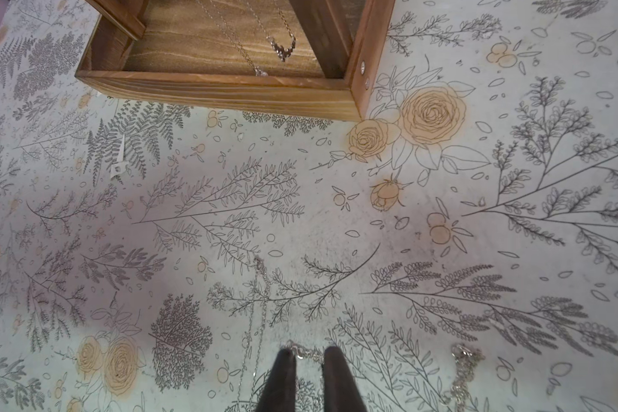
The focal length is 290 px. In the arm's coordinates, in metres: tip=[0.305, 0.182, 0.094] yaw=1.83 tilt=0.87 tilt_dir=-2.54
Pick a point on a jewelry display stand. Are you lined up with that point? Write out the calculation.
Jewelry display stand: pixel (179, 45)
Where the gripper would land if it went straight down: (355, 346)
Error right in the picture ≈ -0.161 m
Error up in the picture ≈ 0.247 m
Picture right, in the arm's axes = (cos(yaw), sin(yaw)) = (cos(1.83), sin(1.83)) = (-0.256, 0.967)
Picture up, in the arm's axes = (-sin(yaw), cos(yaw)) = (-0.967, -0.256)
Move = error right × picture right + error up × picture up = -0.161 × (-0.256, 0.967) + 0.247 × (-0.967, -0.256) = (-0.198, -0.219) m
Target = tip + move = (0.305, 0.182) + (-0.198, -0.219) = (0.107, -0.037) m
Length of the move = √((-0.198)² + (-0.219)²) = 0.295 m
Lined up (within 0.02 m)? 0.295 ≥ 0.02, so no
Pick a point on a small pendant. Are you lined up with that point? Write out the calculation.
Small pendant: pixel (279, 49)
Where the gripper would land if it went straight down: (355, 346)
Error right in the picture ≈ -0.050 m
Error up in the picture ≈ 0.202 m
Picture right, in the arm's axes = (cos(yaw), sin(yaw)) = (cos(1.83), sin(1.83)) = (-0.256, 0.967)
Picture up, in the arm's axes = (-sin(yaw), cos(yaw)) = (-0.967, -0.256)
Move = error right × picture right + error up × picture up = -0.050 × (-0.256, 0.967) + 0.202 × (-0.967, -0.256) = (-0.183, -0.100) m
Target = tip + move = (0.305, 0.182) + (-0.183, -0.100) = (0.122, 0.082) m
Length of the move = √((-0.183)² + (-0.100)²) = 0.209 m
Lined up (within 0.02 m)? 0.209 ≥ 0.02, so no
